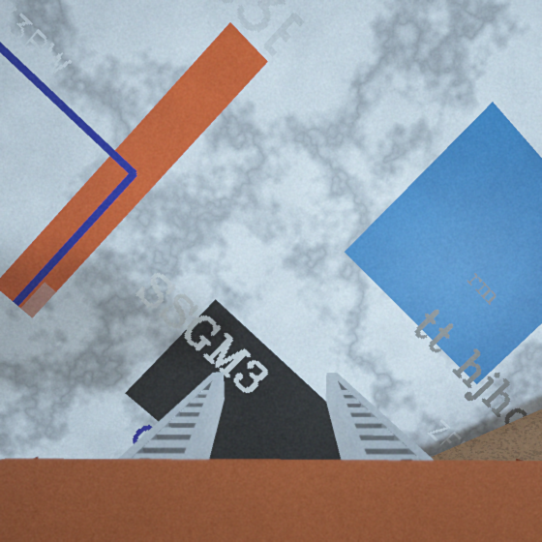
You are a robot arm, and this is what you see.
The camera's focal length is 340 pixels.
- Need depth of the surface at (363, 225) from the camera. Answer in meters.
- 0.143 m
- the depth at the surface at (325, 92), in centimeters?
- 13.6 cm
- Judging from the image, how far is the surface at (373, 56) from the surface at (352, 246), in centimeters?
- 7.6 cm
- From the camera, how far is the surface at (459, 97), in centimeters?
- 13.8 cm
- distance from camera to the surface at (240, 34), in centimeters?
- 13.3 cm
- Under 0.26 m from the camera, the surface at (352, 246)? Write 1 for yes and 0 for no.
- 1
